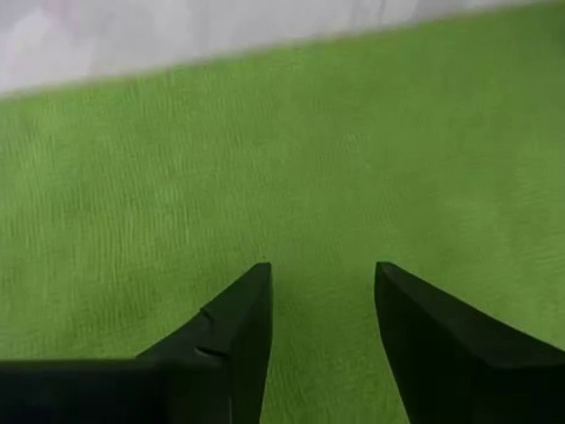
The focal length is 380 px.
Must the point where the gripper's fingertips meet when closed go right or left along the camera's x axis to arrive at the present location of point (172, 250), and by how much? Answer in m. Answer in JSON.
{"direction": "left", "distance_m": 0.049}

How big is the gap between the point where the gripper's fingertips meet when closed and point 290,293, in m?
0.020

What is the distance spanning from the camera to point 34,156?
13.7 cm

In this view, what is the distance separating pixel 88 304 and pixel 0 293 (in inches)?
1.13

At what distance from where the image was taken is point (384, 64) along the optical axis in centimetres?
15.3

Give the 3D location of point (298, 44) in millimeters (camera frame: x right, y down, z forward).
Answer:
(7, -69, 157)

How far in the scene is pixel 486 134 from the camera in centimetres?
14.6

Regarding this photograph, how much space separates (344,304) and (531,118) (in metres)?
0.105

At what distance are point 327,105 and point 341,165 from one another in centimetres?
2.6

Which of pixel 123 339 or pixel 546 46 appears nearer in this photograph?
pixel 123 339

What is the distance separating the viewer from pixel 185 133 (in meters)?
0.144

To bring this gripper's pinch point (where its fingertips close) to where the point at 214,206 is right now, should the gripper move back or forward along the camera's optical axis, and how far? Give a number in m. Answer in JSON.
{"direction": "forward", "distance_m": 0.027}

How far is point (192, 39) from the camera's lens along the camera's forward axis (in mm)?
157

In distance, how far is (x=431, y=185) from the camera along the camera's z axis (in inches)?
5.50

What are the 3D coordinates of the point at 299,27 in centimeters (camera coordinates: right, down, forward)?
(0.7, -7.8, 16.2)

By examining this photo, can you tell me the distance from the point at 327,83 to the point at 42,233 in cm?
11.7

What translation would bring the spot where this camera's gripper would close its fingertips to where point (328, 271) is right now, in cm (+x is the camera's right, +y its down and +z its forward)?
(0.4, 0.1, 1.9)

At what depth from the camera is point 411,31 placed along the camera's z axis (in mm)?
156

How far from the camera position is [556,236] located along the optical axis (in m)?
0.136

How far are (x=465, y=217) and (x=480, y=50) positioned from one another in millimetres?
72

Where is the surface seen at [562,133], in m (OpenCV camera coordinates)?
(0.109, -0.031, 0.146)

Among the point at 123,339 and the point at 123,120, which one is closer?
the point at 123,339

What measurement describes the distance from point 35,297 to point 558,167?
190 mm

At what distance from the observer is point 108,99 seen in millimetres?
145
